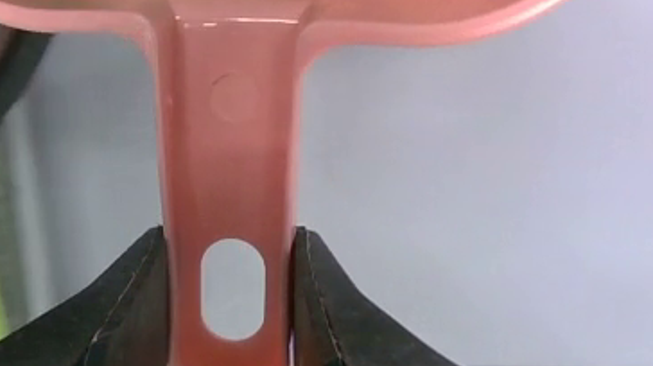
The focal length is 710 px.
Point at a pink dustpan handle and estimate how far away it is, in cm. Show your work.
Pixel: (228, 65)
Edges: (163, 204), (290, 210)
Span in the image = √((290 - 163)² + (210 - 204)²) = 127 px
Actual span ≈ 2.5 cm
Depth = focal length × actual span / span in the image = 710 × 2.5 / 127 = 14.0 cm
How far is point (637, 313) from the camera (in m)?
0.263
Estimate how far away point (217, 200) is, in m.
0.136
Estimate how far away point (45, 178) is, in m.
0.477
